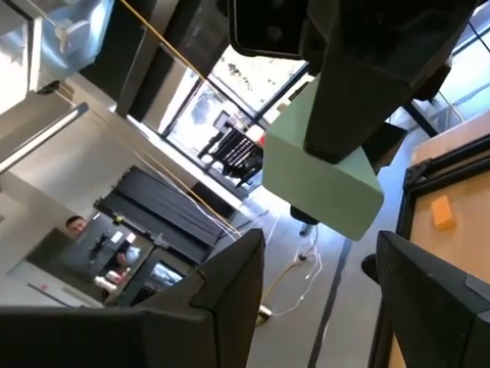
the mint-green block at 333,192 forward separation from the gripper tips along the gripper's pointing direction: 0.7 cm
